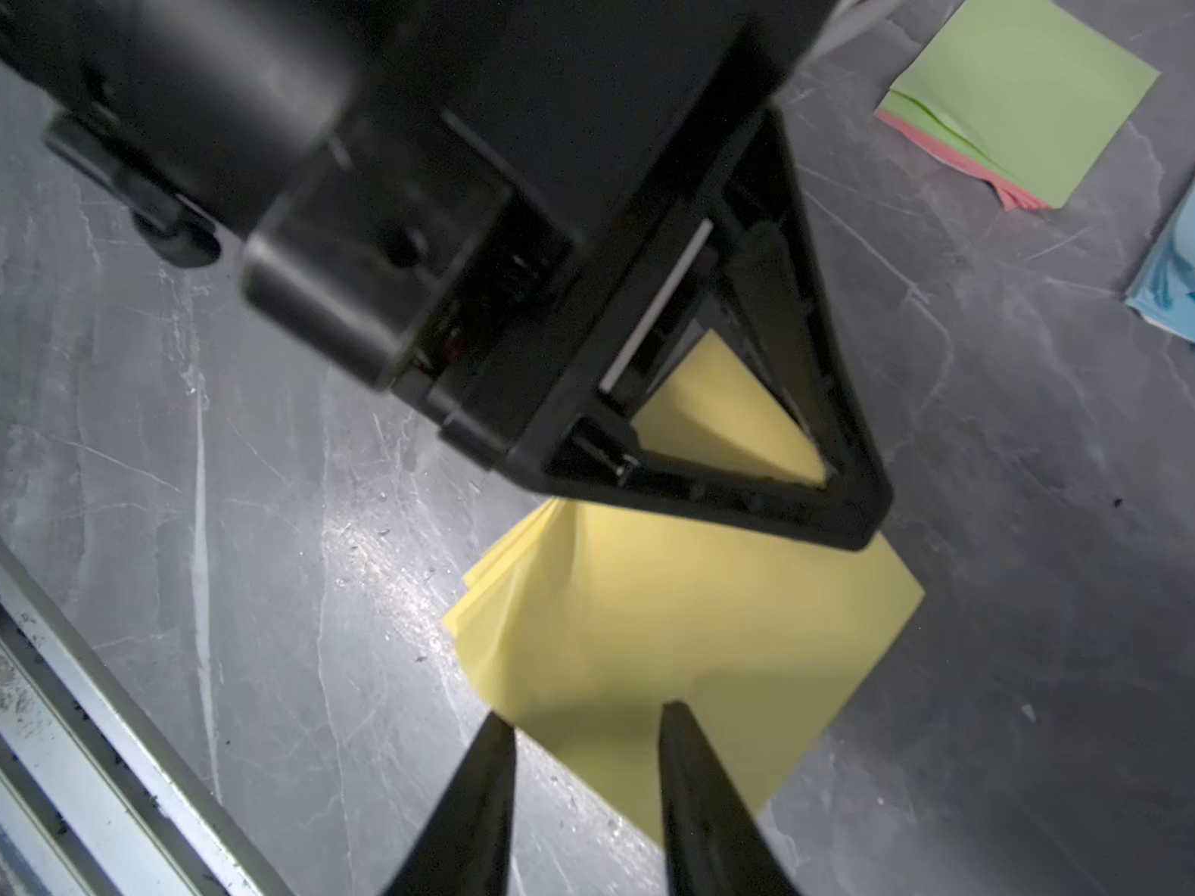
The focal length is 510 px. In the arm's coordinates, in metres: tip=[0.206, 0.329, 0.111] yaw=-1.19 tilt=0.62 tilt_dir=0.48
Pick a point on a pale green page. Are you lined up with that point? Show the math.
Pale green page: at (1023, 89)
Where the gripper would land if lowered straight down: (578, 733)
Offset right in the image ~ 0.166 m
Offset up in the image ~ 0.195 m
Image right, in the arm's axes = (cos(yaw), sin(yaw)) = (cos(-1.19), sin(-1.19)) = (0.372, -0.928)
Image up, in the arm's axes = (-sin(yaw), cos(yaw)) = (0.928, 0.372)
Move = offset right * image right + offset up * image up = 0.166 * (0.372, -0.928) + 0.195 * (0.928, 0.372) = (0.243, -0.082) m
Target = tip + move = (0.206, 0.329) + (0.243, -0.082) = (0.449, 0.247) m
Length of the move = sqrt(0.243**2 + (-0.082)**2) = 0.256 m
Lined up (within 0.02 m)? 0.256 >= 0.02, so no
